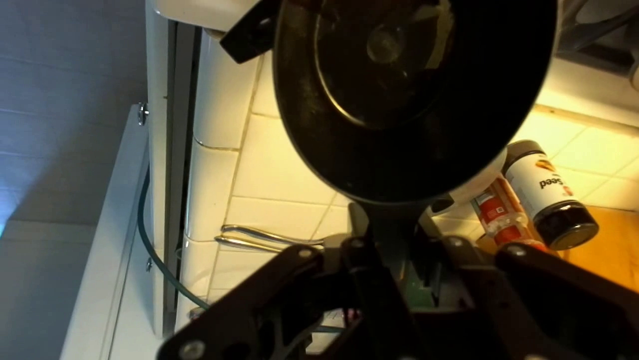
### Please estimate how far the small black saucepan at (414, 95) lies from the white-labelled jar at (546, 195). Tell me briefly.
About 25.0 centimeters.

### The small black saucepan at (414, 95) is how far from the camera? Tell me briefly.
I'd estimate 16.5 centimeters.

### Answer this for the image: the red-labelled bottle at (494, 210) closer to the camera than the white-labelled jar at (546, 195)?
no

### distance camera the surface at (427, 18)
Tell me briefly.
Around 15.1 centimeters.

